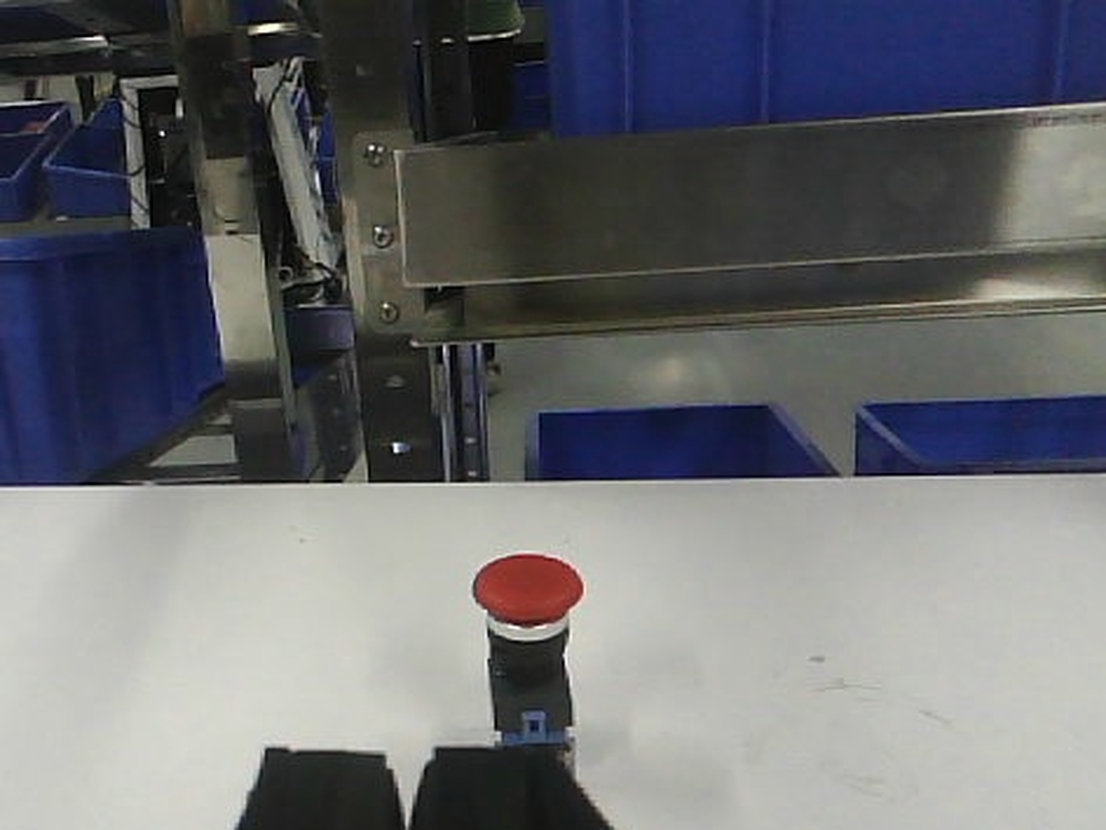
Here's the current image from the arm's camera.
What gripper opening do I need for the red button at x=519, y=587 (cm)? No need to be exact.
4cm

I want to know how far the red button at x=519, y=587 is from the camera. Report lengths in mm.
401mm

